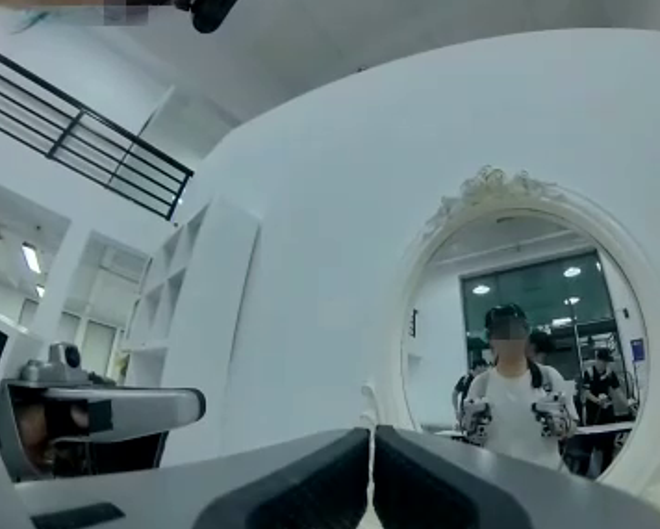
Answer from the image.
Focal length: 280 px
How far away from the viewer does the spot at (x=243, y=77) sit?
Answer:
4555 mm.
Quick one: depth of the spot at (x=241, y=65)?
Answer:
4379 mm.
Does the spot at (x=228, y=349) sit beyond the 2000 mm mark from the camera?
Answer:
No.
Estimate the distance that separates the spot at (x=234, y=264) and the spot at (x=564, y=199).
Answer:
1161 mm.
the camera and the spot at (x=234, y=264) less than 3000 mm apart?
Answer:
Yes.
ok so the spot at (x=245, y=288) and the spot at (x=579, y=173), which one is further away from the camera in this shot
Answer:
The spot at (x=245, y=288).
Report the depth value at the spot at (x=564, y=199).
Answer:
413 mm.
